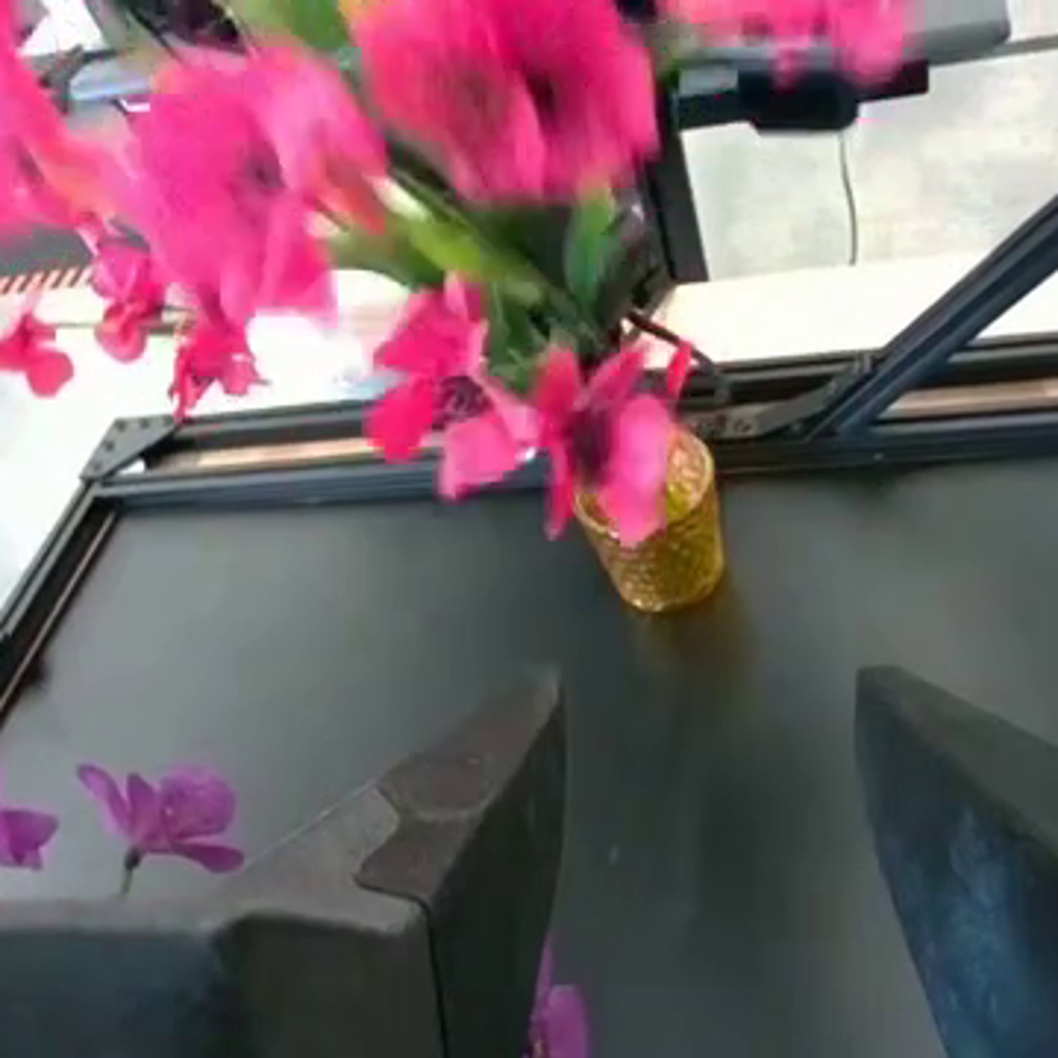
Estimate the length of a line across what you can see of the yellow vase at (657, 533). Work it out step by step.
Real size ≈ 6.6 cm
Edge pixels: (604, 562), (718, 500)
Size in pixels = √((718 - 604)² + (562 - 500)²) = 130 px
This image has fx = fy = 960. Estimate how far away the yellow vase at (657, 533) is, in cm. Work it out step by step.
Depth = focal length · real size / size in pixels = 960 · 6.6 / 130 = 48.7 cm
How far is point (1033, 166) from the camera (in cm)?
216.3
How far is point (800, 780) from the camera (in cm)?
43.2
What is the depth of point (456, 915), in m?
0.06
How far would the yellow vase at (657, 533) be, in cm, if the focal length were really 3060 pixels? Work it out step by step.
Depth = focal length · real size / size in pixels = 3060 · 6.6 / 130 = 155.4 cm
